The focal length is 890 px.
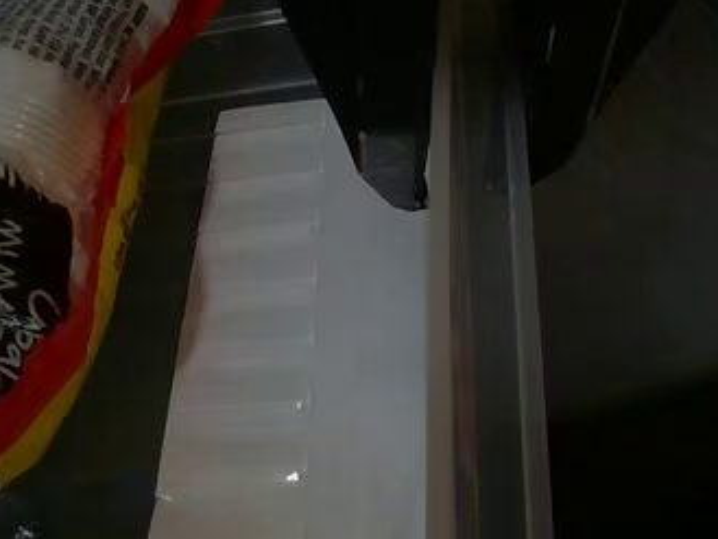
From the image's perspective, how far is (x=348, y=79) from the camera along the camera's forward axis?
0.077 metres

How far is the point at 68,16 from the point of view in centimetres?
13.0

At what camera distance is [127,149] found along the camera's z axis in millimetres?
132

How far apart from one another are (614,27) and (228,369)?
0.091 metres

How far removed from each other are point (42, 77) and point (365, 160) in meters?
0.058

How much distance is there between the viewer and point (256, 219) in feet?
0.507

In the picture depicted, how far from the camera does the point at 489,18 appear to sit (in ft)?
0.263

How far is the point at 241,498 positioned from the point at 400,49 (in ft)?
0.290

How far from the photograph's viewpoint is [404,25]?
7.1 cm

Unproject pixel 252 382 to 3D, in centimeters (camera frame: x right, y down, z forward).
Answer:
(-1.7, 1.8, 14.3)

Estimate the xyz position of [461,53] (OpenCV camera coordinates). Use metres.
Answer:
(0.009, -0.020, 0.081)

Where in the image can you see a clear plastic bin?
(492, 474)

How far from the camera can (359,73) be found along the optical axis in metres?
0.076

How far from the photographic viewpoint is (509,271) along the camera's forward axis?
0.085 metres
